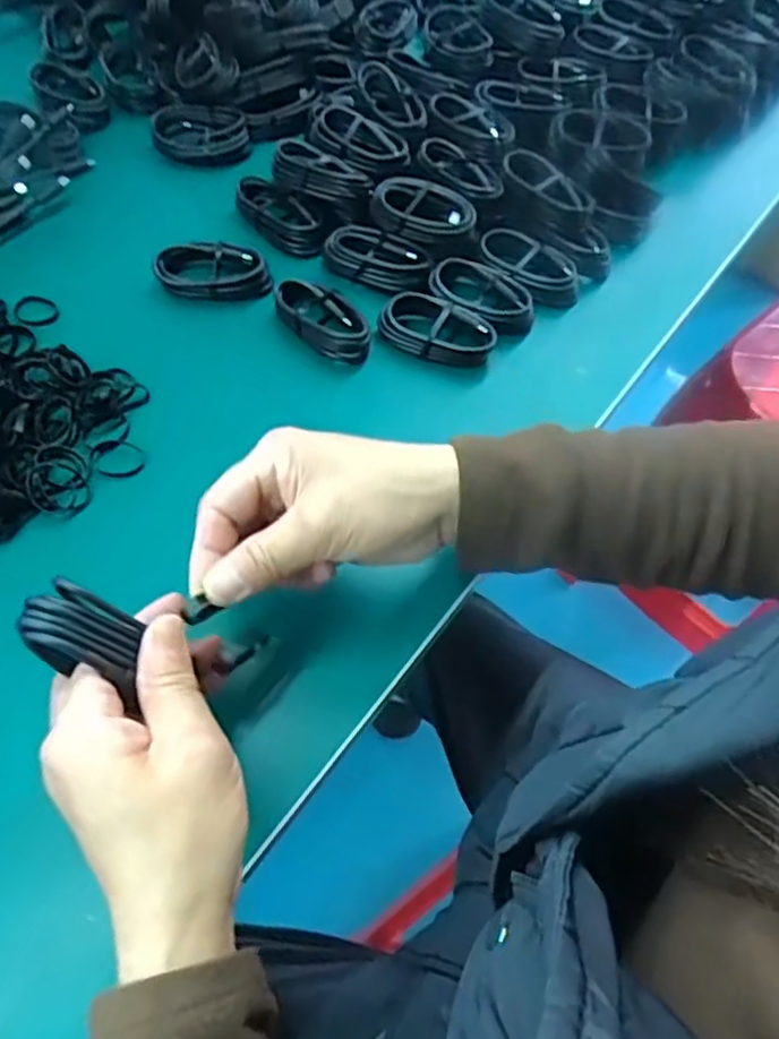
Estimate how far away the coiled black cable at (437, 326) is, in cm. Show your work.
Opposite edges: (381, 310), (490, 354)
True size ≈ 7.6 cm
Size in the image = √((490 − 381)² + (354 − 310)²) = 118 px
Focal length ≈ 730 px
Distance from the camera = focal length × true size / size in the image = 730 × 7.6 / 118 = 47.0 cm
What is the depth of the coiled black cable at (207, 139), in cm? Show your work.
Opposite edges: (151, 132), (250, 140)
True size ≈ 7.5 cm
Size in the image = √((250 − 151)² + (140 − 132)²) = 99 px
Distance from the camera = focal length × true size / size in the image = 730 × 7.5 / 99 = 55.3 cm
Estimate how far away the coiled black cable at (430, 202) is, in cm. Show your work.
Opposite edges: (372, 198), (476, 216)
True size ≈ 7.3 cm
Size in the image = √((476 − 372)² + (216 − 198)²) = 106 px
Distance from the camera = focal length × true size / size in the image = 730 × 7.3 / 106 = 50.3 cm
